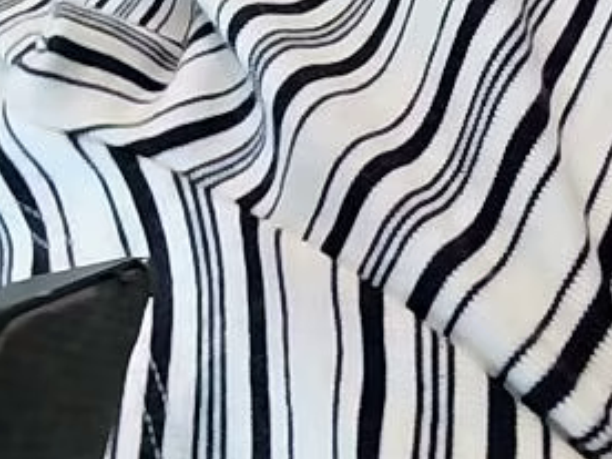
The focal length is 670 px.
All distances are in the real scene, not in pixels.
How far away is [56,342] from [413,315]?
0.170 ft

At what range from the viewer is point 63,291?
8.4cm

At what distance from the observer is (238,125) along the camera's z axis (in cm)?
13.9

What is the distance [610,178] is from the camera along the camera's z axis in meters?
0.11

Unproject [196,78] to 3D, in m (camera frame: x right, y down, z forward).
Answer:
(-0.023, -0.032, 0.149)

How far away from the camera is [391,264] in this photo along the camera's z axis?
0.11 meters

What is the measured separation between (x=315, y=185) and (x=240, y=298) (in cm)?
2.5

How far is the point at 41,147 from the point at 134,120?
0.074ft

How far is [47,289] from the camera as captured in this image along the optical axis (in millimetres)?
83

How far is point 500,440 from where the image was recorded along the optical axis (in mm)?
95

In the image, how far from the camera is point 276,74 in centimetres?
13.7

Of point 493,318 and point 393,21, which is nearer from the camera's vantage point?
point 493,318

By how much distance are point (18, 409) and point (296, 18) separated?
9.9 centimetres

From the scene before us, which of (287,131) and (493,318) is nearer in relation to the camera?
(493,318)

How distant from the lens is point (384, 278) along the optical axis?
0.367 feet

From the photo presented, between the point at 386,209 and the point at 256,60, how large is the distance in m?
0.04

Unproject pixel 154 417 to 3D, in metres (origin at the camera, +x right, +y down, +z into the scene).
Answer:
(-0.026, 0.034, 0.123)

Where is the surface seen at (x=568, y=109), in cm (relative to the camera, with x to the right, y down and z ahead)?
(4.6, -2.1, 11.4)

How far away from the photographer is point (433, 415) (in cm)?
10.1
